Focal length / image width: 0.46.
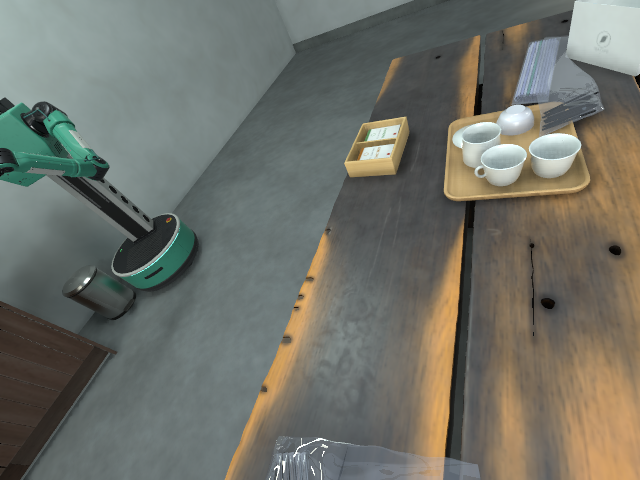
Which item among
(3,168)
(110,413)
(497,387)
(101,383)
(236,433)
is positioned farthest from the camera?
(101,383)

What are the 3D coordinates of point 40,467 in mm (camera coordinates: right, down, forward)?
(-1514, 1232, 1649)

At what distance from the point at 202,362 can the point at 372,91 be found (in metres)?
2.70

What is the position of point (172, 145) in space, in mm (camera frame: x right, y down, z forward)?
(-1423, -912, 2937)

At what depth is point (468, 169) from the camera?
0.76 metres

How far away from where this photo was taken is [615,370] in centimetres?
42.7

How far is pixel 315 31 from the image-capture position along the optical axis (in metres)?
4.40

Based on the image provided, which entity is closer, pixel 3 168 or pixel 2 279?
pixel 3 168

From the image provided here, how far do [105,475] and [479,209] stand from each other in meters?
2.00

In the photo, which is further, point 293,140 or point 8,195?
point 293,140

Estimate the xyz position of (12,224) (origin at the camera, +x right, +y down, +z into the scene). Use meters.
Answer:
(-1.988, -0.100, 1.968)

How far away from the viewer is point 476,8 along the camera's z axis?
3.20 m

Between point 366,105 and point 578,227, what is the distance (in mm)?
2529

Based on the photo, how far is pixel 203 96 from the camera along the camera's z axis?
3240mm

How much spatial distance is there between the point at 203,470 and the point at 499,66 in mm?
1932

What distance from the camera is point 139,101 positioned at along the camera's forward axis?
2658 mm

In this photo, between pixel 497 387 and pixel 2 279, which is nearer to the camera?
pixel 497 387

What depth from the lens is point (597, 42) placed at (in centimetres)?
79.9

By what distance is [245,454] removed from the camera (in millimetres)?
547

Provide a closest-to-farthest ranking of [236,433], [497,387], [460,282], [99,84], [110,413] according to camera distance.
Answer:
[497,387] → [460,282] → [236,433] → [110,413] → [99,84]

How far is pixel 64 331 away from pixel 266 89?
3580 mm

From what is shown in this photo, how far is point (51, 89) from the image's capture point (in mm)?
2130

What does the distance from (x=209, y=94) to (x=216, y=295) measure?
241.6 cm
